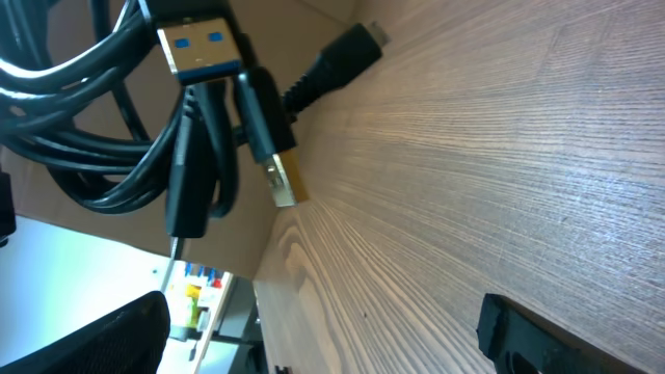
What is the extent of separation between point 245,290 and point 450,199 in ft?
7.504

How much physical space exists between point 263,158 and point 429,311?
231 millimetres

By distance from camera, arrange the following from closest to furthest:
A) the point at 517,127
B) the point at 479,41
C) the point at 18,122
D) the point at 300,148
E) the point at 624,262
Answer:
the point at 18,122
the point at 624,262
the point at 517,127
the point at 479,41
the point at 300,148

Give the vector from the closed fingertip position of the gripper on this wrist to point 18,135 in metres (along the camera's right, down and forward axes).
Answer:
(-0.107, -0.052, 0.020)

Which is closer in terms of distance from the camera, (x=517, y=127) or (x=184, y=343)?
(x=517, y=127)

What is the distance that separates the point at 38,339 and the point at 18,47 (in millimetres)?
2864

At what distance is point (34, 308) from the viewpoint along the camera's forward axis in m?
2.113

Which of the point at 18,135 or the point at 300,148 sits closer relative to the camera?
the point at 18,135

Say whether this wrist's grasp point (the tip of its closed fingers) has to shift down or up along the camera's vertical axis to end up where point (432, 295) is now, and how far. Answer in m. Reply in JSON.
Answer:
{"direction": "down", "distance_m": 0.052}

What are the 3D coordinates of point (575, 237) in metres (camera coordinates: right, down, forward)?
(0.135, 0.028, 0.183)

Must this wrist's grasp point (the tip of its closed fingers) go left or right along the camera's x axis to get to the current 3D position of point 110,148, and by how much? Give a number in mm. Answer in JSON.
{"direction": "left", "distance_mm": 76}

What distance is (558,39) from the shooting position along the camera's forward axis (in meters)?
0.235

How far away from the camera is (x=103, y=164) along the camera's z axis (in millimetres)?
119

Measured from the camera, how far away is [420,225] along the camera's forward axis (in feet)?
1.023

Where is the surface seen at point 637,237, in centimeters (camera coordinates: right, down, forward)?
(14.6, 2.4, 15.8)

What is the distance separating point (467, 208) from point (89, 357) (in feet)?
0.833

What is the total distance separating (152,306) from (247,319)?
8.343 feet

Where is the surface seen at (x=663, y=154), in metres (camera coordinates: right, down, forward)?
(0.160, -0.015, 0.160)

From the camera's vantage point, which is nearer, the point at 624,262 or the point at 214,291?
the point at 624,262

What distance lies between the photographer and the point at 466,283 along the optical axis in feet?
0.793

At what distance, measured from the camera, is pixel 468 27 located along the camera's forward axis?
0.342 meters

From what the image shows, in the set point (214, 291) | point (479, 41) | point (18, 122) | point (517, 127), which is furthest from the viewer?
point (214, 291)

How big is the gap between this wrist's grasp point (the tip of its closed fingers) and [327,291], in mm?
364

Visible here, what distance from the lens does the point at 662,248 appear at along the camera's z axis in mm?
149

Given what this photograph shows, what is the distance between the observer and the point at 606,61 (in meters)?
0.199

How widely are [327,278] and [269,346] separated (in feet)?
0.758

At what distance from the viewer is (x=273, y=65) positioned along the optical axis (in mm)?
777
